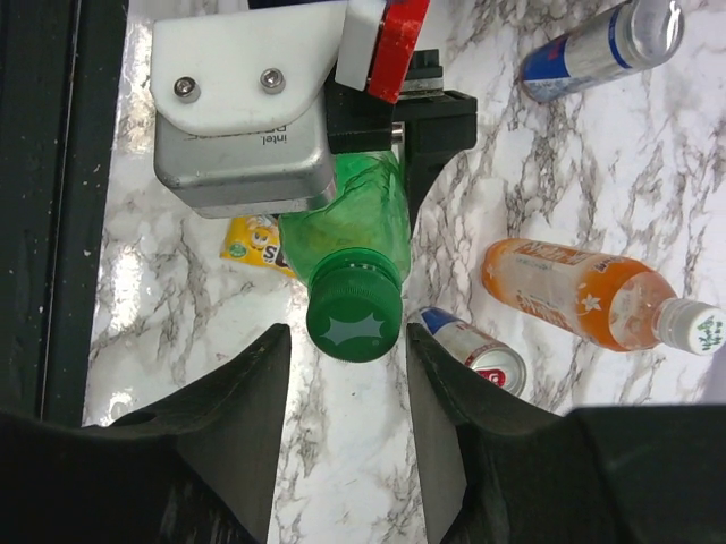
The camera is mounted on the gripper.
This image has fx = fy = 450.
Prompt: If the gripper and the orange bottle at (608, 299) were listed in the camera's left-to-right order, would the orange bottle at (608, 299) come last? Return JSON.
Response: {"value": "yes"}

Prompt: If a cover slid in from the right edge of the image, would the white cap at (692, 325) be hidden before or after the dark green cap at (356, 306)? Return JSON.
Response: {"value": "before"}

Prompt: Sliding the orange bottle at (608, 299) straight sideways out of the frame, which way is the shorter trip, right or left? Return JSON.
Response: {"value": "right"}

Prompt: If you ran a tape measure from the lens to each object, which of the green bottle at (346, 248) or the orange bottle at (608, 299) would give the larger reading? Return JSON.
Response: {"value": "the orange bottle"}

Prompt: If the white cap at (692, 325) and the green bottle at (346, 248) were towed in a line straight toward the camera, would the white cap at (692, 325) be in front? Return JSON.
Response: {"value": "no"}

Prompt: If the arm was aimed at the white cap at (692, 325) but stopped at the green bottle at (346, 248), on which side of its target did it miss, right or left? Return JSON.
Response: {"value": "left"}

